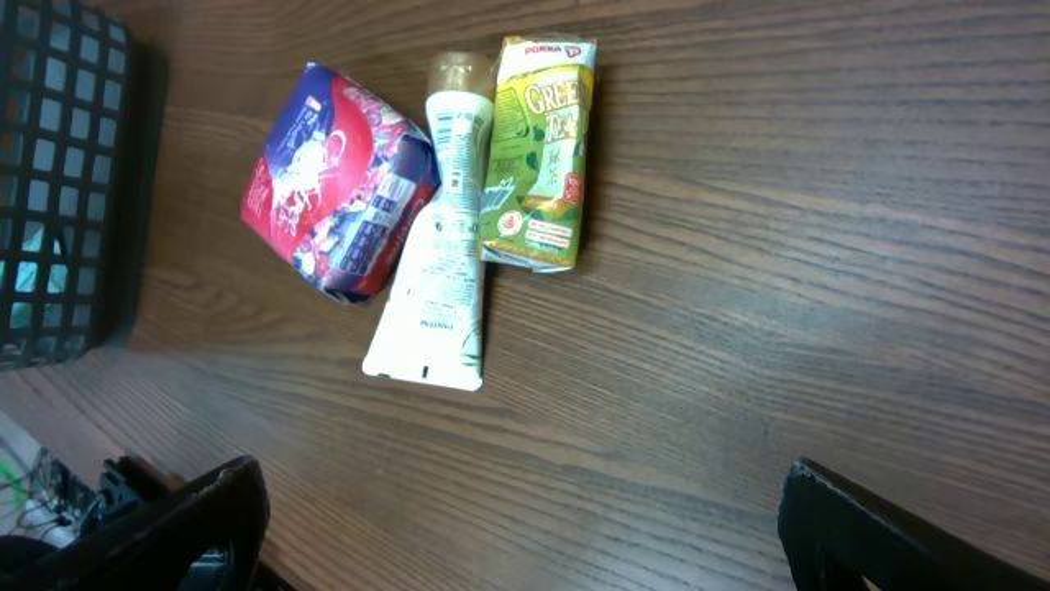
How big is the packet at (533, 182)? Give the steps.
True size ≈ 12.9 cm
Edge pixels: (525, 267), (547, 36)
Size in pixels = √((547 - 525)² + (267 - 36)²) = 232 px
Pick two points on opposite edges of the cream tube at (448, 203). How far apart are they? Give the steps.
True size ≈ 20.9 cm
Edge pixels: (421, 381), (472, 55)
Size in pixels = √((472 - 421)² + (381 - 55)²) = 330 px
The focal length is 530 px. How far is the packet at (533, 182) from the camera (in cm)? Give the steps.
Distance from the camera = focal length · true size / size in pixels = 530 · 12.9 / 232 = 29.5 cm
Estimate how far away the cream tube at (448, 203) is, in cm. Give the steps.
Distance from the camera = focal length · true size / size in pixels = 530 · 20.9 / 330 = 33.6 cm
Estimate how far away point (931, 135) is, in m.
0.251
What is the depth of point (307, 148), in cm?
36.2
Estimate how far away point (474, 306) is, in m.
0.340
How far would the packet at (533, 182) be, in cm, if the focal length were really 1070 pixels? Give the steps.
Distance from the camera = focal length · true size / size in pixels = 1070 · 12.9 / 232 = 59.5 cm
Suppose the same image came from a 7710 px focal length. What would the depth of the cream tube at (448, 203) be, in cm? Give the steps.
Distance from the camera = focal length · true size / size in pixels = 7710 · 20.9 / 330 = 488.3 cm
